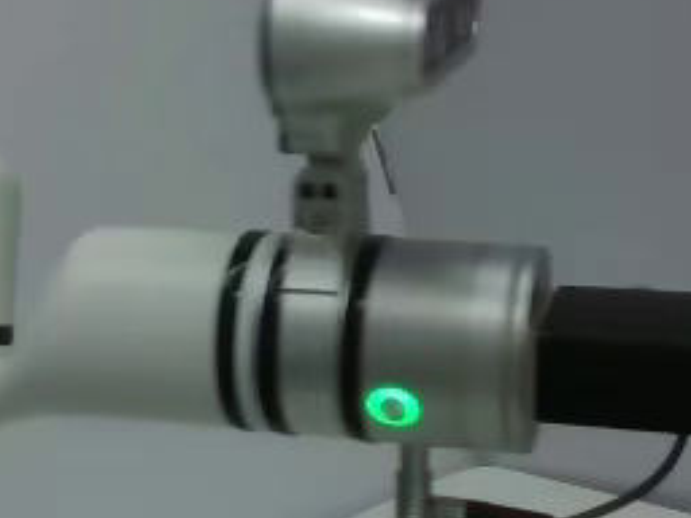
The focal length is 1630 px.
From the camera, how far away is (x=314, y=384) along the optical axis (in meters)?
0.476

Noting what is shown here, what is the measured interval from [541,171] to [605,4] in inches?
4.73

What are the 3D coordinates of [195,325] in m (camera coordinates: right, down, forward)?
(-0.044, 0.020, 0.482)

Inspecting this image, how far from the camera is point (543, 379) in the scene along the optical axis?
465 mm

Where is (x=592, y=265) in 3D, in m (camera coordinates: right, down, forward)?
(0.132, 0.004, 0.887)

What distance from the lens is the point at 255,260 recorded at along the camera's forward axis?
48.6 centimetres

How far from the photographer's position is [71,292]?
494mm

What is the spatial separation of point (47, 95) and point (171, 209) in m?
0.101

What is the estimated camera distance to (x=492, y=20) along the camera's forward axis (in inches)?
34.98

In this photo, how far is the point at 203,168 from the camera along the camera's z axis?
3.218 feet

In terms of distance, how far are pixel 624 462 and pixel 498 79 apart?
22.7 centimetres

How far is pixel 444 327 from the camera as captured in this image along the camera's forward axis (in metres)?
0.466

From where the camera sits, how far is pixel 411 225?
1.035 metres

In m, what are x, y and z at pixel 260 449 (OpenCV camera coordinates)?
(-0.053, 0.119, 1.011)

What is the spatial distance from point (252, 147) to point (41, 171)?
135mm

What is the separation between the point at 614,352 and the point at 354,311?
0.074m

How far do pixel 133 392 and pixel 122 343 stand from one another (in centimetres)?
1.6

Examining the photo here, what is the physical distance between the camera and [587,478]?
96.6cm
